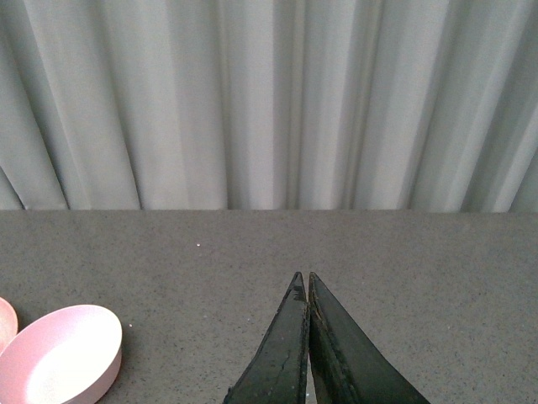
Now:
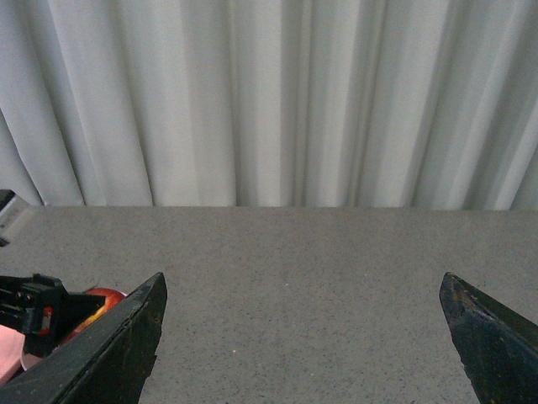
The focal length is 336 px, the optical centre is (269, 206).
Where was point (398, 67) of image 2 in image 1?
[395, 65]
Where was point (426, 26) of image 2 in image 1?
[426, 22]
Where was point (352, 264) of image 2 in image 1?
[349, 272]
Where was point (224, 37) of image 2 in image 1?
[212, 32]
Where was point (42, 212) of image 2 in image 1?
[22, 217]
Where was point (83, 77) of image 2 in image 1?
[62, 75]
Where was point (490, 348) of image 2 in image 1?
on the gripper
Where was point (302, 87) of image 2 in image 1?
[295, 86]
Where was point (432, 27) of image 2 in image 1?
[432, 23]
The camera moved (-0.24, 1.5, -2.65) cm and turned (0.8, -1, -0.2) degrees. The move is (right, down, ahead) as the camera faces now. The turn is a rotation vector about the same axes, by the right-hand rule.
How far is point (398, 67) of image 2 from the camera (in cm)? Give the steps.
Match in image 1: (395, 65)
Lens distortion: small
Without the rotation = (395, 65) rotated by (-0.8, 1, 0.2) degrees = (401, 70)
Parallax in x = 401 − 398 = 3 px, too small to triangulate
Depth by eye ≈ 58.4 cm
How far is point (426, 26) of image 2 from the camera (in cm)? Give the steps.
Match in image 1: (426, 22)
Lens distortion: small
Without the rotation = (426, 22) rotated by (-0.8, 1, 0.2) degrees = (433, 27)
Parallax in x = 433 − 426 = 7 px, too small to triangulate
Depth by eye ≈ 53.6 cm
